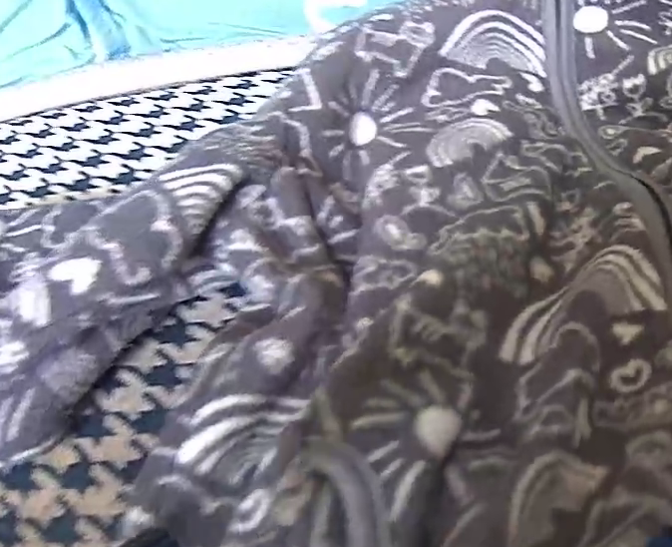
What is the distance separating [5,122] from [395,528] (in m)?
0.401

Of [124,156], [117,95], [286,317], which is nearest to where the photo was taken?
[286,317]

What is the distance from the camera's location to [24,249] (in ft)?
0.943

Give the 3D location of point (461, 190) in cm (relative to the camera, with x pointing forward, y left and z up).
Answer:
(28.7, -4.8, 3.3)

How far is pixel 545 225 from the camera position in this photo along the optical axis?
0.892 ft

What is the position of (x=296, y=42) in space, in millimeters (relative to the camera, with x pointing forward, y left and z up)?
(443, 26, 142)

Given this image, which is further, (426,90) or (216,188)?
(426,90)

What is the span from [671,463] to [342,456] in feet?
0.292

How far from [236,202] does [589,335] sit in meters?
0.132

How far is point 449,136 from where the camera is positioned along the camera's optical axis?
1.006 ft

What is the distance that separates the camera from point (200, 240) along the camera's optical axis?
0.890 feet

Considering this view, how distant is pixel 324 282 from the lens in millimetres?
250

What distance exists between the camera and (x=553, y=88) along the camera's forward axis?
0.351 metres

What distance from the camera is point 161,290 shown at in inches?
9.68

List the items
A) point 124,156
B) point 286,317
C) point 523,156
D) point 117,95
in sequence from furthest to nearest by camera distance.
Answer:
point 117,95 → point 124,156 → point 523,156 → point 286,317

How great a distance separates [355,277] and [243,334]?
45 mm

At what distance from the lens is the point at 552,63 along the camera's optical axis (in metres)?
0.354

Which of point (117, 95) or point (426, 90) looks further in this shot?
point (117, 95)

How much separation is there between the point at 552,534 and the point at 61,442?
0.172 m

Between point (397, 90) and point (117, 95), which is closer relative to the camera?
point (397, 90)

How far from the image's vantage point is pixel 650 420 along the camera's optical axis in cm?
19.3

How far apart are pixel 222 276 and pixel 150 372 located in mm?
45

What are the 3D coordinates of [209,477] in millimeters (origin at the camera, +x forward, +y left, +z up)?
(203, 36, -57)
